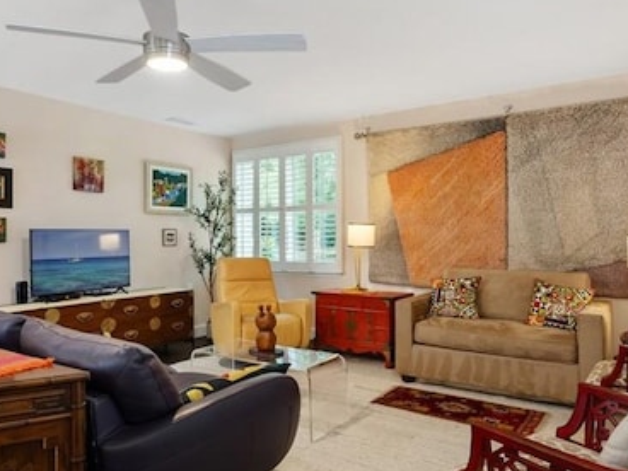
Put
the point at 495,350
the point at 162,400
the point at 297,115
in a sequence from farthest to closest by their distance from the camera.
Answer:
the point at 297,115 → the point at 495,350 → the point at 162,400

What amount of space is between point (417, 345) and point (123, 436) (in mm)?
3142

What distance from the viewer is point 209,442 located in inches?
78.2

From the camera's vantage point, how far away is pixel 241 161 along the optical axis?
22.3ft

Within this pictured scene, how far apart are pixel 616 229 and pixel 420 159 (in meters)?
1.87

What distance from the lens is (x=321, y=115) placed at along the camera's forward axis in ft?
18.9

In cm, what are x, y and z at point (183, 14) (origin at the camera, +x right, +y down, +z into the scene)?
(-77, -129, 302)

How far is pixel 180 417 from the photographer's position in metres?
1.91

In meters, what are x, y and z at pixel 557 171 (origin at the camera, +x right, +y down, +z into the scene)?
(2.14, -0.56, 4.72)

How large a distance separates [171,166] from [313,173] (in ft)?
5.52

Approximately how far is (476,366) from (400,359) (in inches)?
26.3

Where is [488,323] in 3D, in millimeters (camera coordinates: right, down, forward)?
(1438, 729, 4364)

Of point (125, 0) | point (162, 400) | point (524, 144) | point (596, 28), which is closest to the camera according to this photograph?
point (162, 400)

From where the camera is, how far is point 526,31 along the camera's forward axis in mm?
3437

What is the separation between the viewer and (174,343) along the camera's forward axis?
5.84 metres

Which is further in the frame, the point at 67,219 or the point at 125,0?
the point at 67,219

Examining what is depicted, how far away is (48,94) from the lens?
4.75m

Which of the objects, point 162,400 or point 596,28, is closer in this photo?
point 162,400

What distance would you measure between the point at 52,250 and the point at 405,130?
3703 millimetres

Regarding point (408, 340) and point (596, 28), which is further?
point (408, 340)

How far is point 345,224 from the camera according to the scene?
5984 mm

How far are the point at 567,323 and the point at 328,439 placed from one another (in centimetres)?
217

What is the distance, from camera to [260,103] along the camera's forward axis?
517cm
